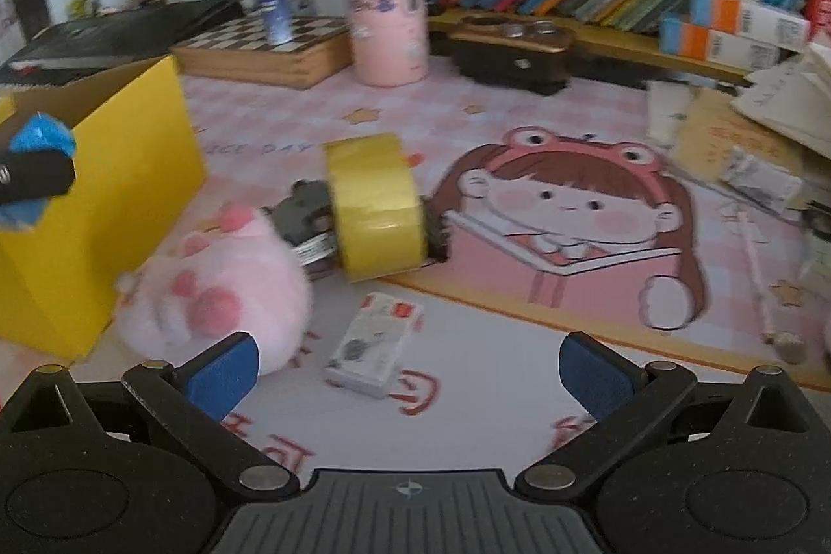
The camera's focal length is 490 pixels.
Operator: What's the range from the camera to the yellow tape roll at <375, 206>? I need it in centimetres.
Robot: Approx. 24.9 centimetres.
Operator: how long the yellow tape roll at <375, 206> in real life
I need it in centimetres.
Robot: Approx. 7.9 centimetres.
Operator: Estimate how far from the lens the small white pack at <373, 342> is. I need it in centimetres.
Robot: Approx. 24.3 centimetres.
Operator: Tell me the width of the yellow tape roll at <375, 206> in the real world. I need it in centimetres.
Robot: Approx. 4.5 centimetres.
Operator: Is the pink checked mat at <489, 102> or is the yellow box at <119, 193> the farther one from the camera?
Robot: The pink checked mat.
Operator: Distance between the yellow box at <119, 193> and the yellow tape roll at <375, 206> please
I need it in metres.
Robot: Approx. 0.192 metres.
